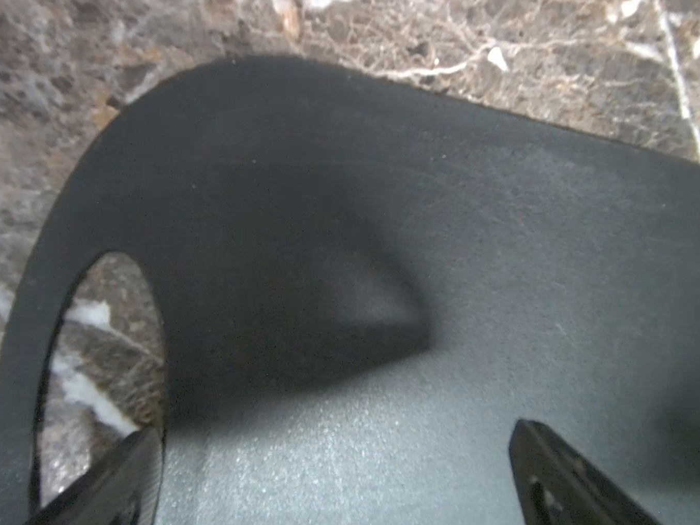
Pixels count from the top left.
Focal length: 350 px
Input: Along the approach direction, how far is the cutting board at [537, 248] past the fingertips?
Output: about 5.1 centimetres
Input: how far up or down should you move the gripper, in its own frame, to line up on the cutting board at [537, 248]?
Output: 3.1 centimetres up
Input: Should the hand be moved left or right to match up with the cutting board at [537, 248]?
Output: right
